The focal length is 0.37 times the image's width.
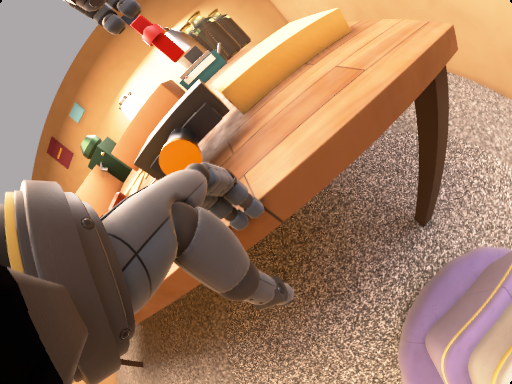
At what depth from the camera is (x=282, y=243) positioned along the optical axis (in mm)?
1023

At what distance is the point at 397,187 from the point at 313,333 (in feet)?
2.526

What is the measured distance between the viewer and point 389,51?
0.536 ft

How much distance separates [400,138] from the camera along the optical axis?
833 mm

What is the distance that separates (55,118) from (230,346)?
3591 mm

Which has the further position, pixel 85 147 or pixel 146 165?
pixel 85 147

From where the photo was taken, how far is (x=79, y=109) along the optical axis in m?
1.710

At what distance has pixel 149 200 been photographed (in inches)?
2.41

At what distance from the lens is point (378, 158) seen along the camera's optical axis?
2.897 feet

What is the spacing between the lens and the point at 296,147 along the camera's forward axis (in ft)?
0.606

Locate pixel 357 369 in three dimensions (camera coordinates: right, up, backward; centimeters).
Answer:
(39.4, -69.0, -43.8)

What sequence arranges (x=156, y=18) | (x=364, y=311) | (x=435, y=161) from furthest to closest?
(x=156, y=18) → (x=364, y=311) → (x=435, y=161)

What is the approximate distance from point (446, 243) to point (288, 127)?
0.814 m

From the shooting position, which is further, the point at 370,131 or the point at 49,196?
the point at 370,131

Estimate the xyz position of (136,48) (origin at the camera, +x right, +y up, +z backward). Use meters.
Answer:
(-1.526, 1.832, -1.619)

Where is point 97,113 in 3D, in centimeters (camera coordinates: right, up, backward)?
(-224.1, 111.0, -189.3)

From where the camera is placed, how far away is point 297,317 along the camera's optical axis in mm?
737

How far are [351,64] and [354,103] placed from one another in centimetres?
10.0

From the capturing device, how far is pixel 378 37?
195mm

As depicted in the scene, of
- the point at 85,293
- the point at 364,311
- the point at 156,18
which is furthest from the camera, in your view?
the point at 156,18

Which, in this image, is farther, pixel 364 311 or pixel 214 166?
pixel 364 311

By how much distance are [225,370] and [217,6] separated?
3.511 m

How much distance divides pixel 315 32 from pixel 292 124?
23.0cm
